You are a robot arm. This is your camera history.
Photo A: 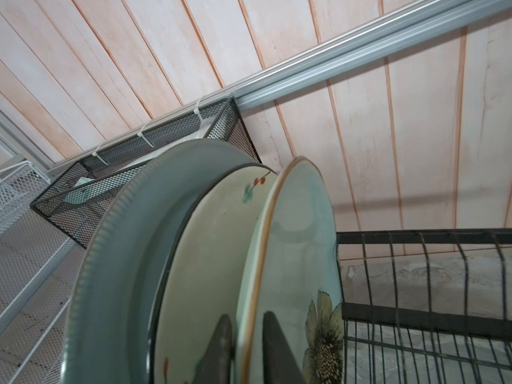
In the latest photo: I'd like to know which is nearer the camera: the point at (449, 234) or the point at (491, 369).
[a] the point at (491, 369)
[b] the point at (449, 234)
b
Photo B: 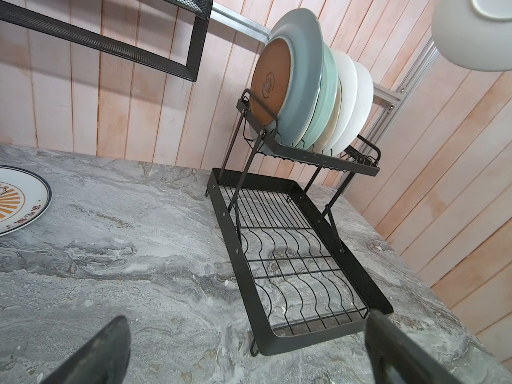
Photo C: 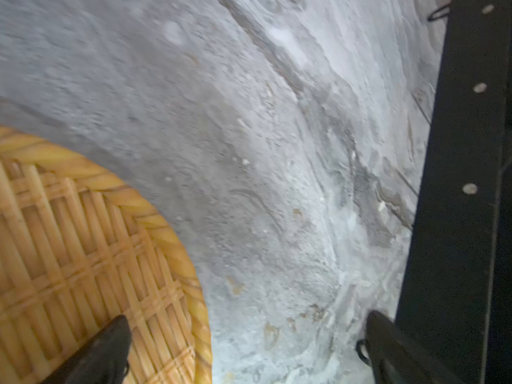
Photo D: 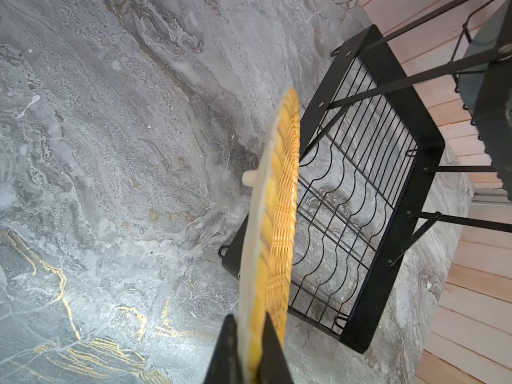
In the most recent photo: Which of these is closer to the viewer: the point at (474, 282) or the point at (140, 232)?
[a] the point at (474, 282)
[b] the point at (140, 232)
b
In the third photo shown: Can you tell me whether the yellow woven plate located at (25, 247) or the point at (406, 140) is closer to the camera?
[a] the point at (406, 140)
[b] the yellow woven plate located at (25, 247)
b
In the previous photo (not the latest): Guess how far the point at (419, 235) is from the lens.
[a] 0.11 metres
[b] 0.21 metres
b
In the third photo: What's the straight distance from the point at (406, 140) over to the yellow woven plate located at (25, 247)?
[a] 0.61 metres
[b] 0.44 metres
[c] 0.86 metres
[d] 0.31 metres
d
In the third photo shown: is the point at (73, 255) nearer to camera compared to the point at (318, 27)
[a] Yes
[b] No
a
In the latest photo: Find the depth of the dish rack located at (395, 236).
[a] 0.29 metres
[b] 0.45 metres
b
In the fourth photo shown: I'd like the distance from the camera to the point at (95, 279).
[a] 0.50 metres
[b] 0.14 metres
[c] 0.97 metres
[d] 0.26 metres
d
